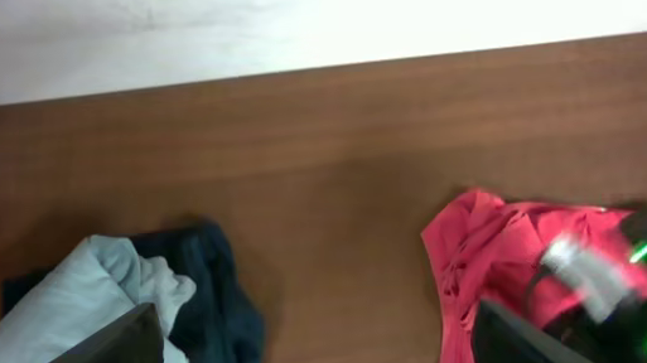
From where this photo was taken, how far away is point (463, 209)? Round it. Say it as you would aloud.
fifty-two centimetres
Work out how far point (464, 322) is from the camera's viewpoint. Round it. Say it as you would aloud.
forty-eight centimetres
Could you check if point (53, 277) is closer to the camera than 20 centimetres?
no
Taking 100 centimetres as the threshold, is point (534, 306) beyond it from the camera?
no
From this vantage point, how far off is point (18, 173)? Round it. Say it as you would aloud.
fifty-five centimetres
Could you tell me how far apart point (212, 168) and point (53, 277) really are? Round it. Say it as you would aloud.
twenty-two centimetres
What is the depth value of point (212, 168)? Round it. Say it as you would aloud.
fifty-five centimetres
